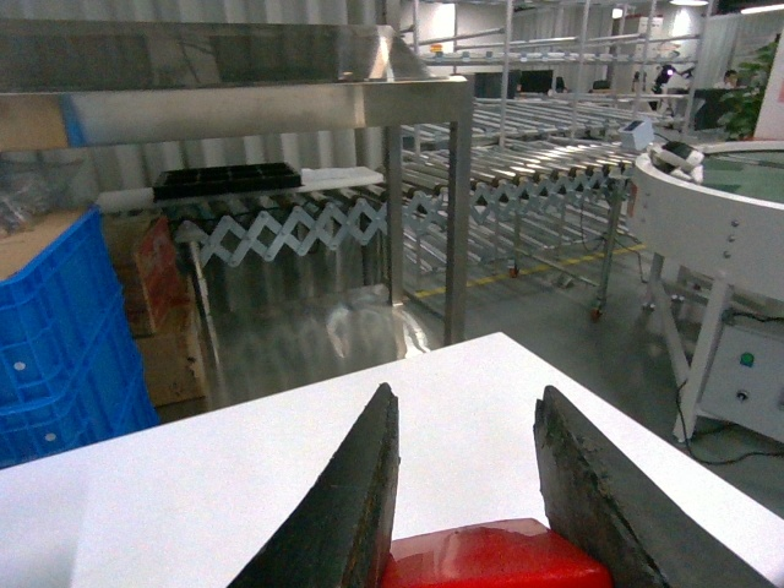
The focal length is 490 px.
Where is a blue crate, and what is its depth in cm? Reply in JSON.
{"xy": [55, 303], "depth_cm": 64.5}
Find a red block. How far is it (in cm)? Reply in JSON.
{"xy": [510, 554], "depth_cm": 7.2}
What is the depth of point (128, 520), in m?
0.500
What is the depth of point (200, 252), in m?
1.514
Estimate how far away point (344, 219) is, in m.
1.690
